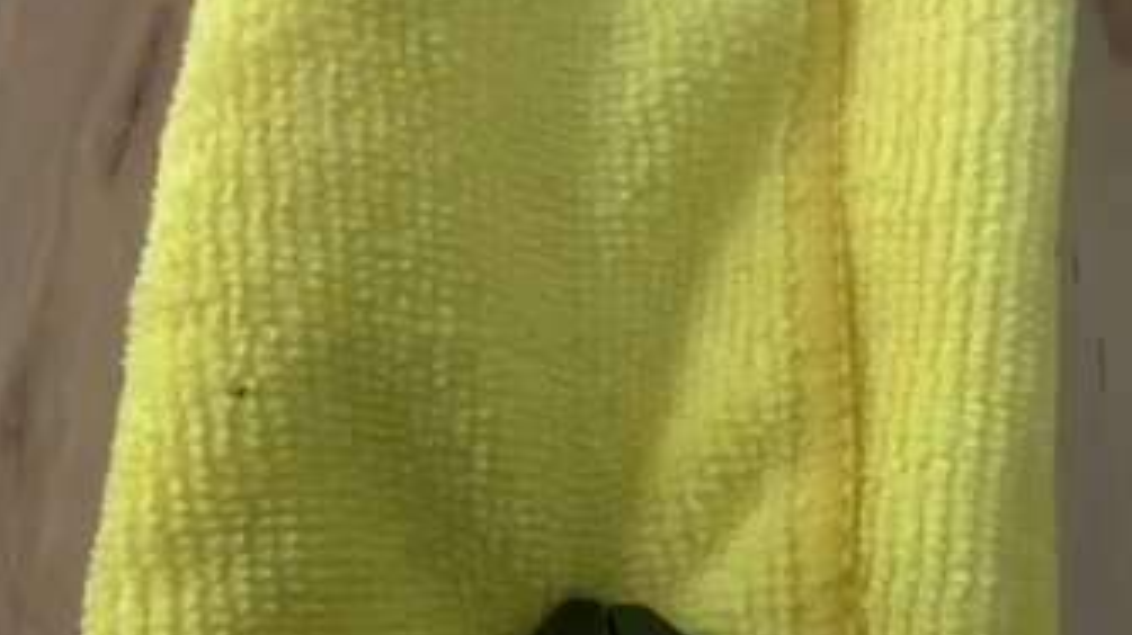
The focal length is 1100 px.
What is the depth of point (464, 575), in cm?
9.8
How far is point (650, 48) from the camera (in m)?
0.115
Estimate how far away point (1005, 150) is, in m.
0.107
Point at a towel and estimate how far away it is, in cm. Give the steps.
Pixel: (593, 302)
Endpoints: (125, 348), (1051, 375)
Apparent size = √((1051 - 125)² + (375 - 348)²) = 926 px
Physical size ≈ 8.6 cm
Depth = focal length · physical size / apparent size = 1100 · 8.6 / 926 = 10.2 cm
